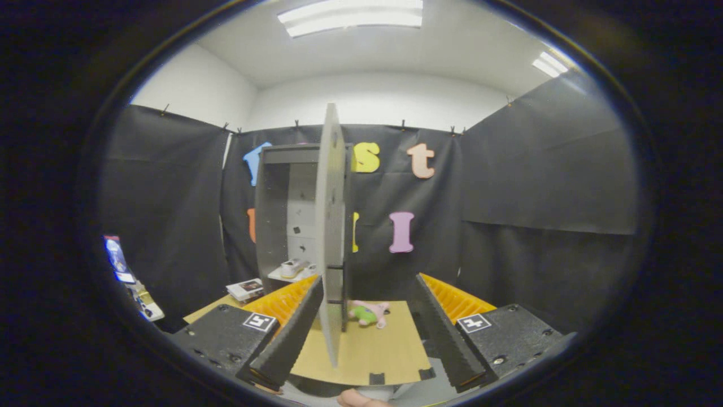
depth reading for the grey shoe cabinet at pixel [282, 214]: 35.4 inches.
which farther the surface at [248, 211] or the surface at [261, 250]: The surface at [248, 211].
camera-nearest of the small printed box at pixel [245, 289] and the surface at [445, 247]: The small printed box at pixel [245, 289].
